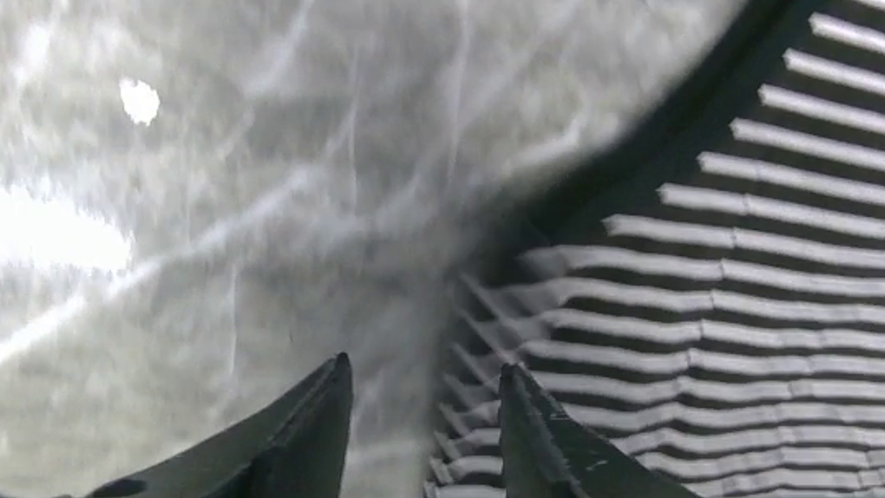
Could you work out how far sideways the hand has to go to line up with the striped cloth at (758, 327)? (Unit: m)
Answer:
That's 0.101 m to the right.
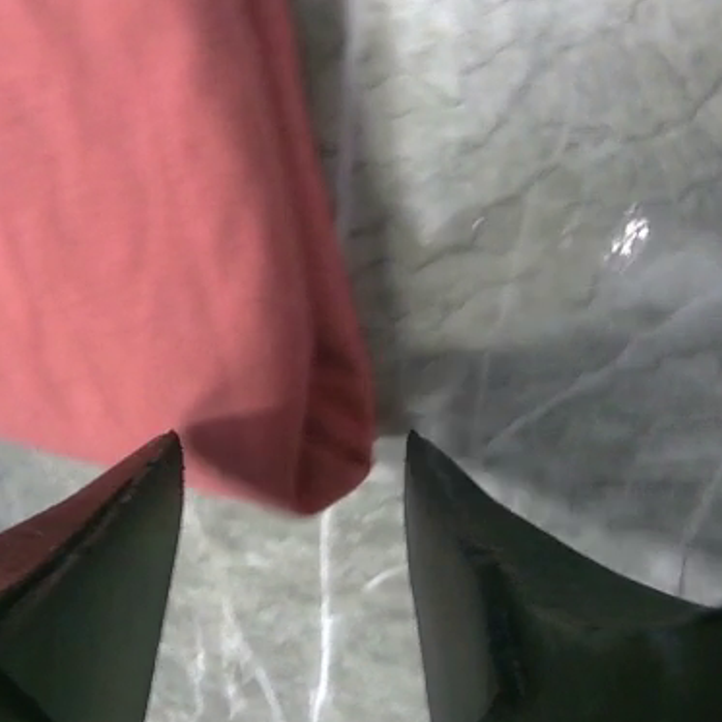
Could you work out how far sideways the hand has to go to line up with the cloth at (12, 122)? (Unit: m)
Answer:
That's 0.059 m to the left.
